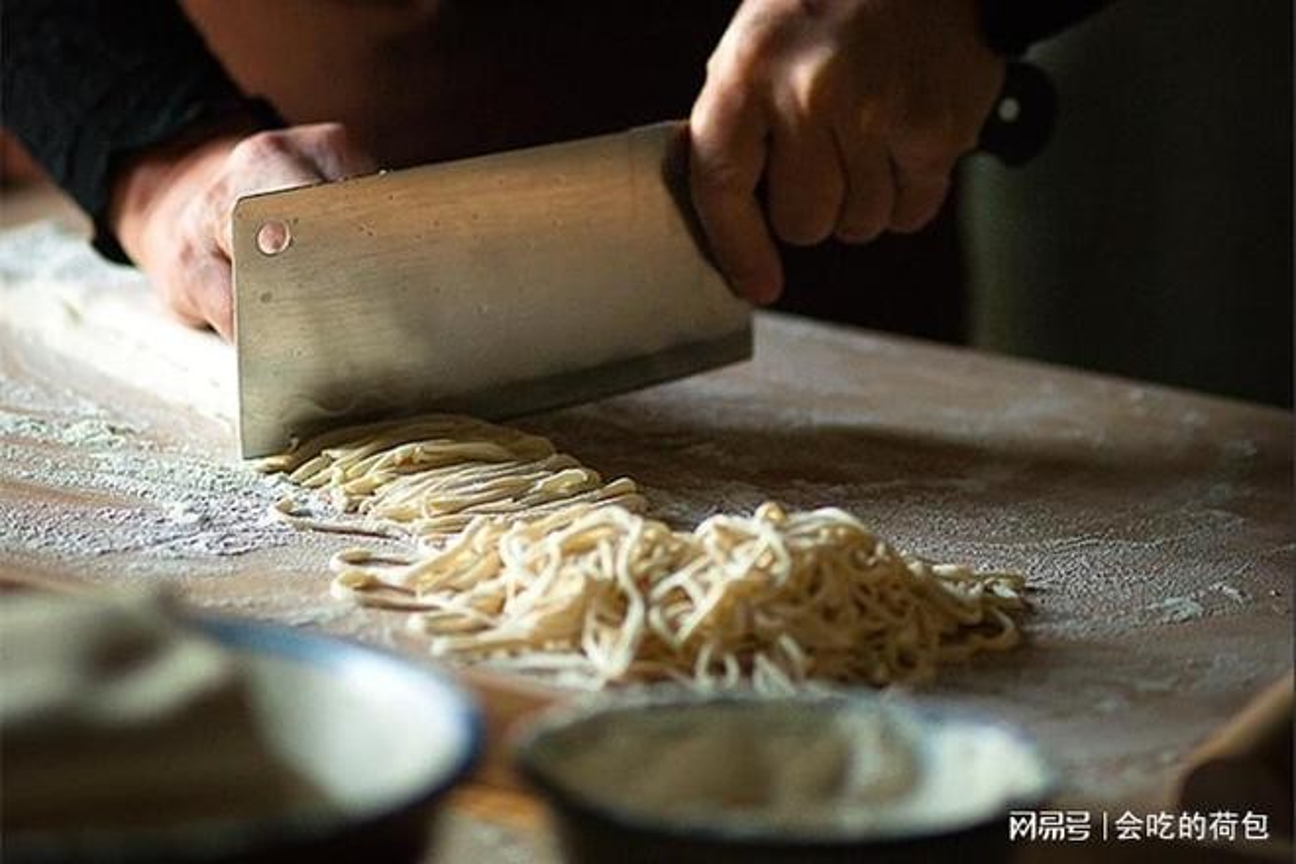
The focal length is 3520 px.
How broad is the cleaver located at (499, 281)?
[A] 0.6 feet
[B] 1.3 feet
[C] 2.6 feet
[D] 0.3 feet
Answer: [D] 0.3 feet
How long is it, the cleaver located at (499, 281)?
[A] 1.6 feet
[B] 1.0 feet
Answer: [B] 1.0 feet
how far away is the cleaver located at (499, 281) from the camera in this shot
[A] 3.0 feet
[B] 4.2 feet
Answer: [B] 4.2 feet
